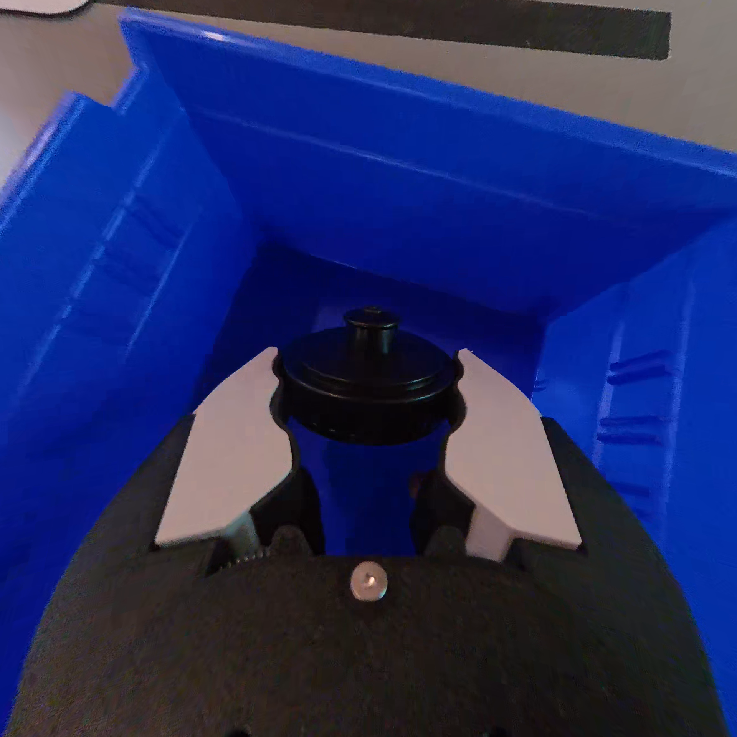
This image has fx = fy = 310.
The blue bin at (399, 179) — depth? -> 4.8 inches
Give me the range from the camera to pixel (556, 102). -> 8.5 inches
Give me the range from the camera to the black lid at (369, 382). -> 3.9 inches
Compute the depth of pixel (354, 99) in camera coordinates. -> 3.9 inches
